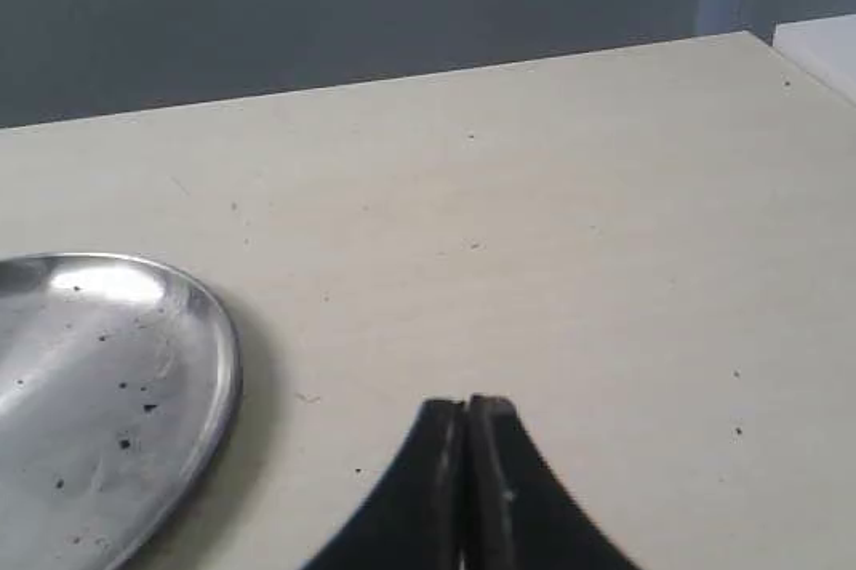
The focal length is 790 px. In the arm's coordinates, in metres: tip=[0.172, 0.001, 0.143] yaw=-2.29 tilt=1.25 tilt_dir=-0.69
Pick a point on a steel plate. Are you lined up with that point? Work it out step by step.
Steel plate: at (76, 404)
Going straight down, the gripper lands: below the picture
Gap right in the picture ≈ -0.196 m
Gap up in the picture ≈ 0.171 m
Picture right, in the arm's axes = (cos(yaw), sin(yaw)) = (cos(-2.29), sin(-2.29)) = (-0.659, -0.752)
Picture up, in the arm's axes = (-sin(yaw), cos(yaw)) = (0.752, -0.659)
Move = gap right * picture right + gap up * picture up = -0.196 * (-0.659, -0.752) + 0.171 * (0.752, -0.659) = (0.258, 0.035) m
Goal = tip + move = (0.172, 0.001) + (0.258, 0.035) = (0.430, 0.036) m
Distance to move = sqrt(0.258^2 + 0.035^2) = 0.260 m
Lined up (within 0.02 m)? 0.260 >= 0.02, so no
